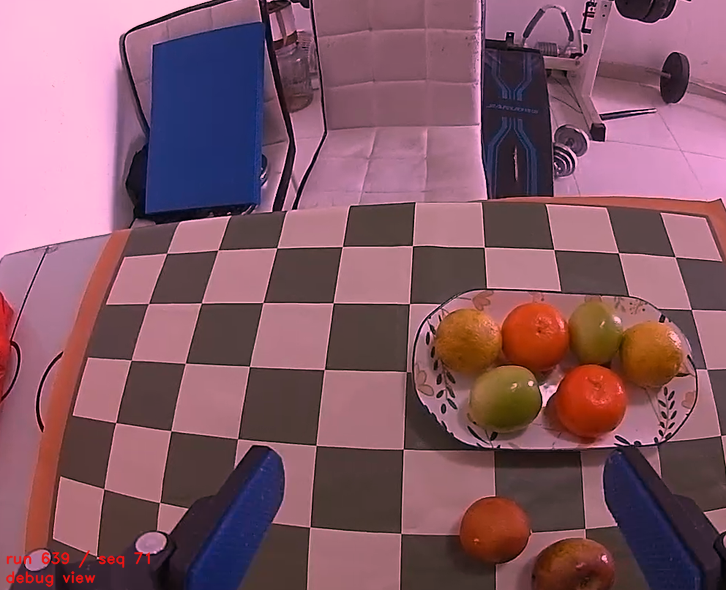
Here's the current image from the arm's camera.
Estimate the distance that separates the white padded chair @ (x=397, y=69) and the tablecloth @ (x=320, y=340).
Best guess: 78.3 cm.

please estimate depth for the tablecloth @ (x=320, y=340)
I'd say 43.5 cm.

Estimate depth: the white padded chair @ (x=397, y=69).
Somewhere near 95.8 cm.

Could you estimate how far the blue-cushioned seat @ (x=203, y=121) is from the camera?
91.0 cm.

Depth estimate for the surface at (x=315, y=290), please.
Its depth is about 46.8 cm.

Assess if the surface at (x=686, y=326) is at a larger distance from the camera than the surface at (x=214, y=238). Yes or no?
No

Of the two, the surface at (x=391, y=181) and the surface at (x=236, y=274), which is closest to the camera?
Pretty sure it's the surface at (x=236, y=274).

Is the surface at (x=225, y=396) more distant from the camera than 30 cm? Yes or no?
Yes

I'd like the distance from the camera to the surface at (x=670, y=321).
Around 38.7 cm.

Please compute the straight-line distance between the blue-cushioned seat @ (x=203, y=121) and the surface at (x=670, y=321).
Around 95.5 cm, point to point.

